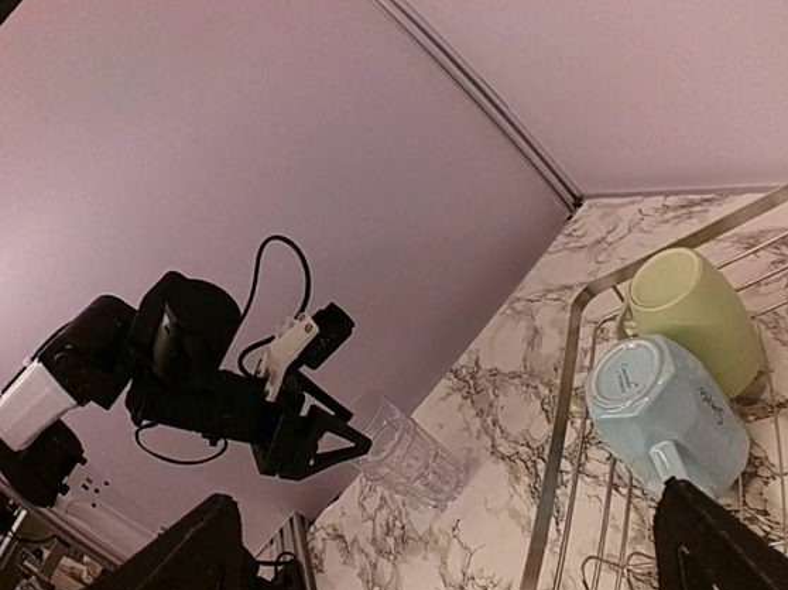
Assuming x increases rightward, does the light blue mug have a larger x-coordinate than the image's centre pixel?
Yes.
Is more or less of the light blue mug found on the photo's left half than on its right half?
Less.
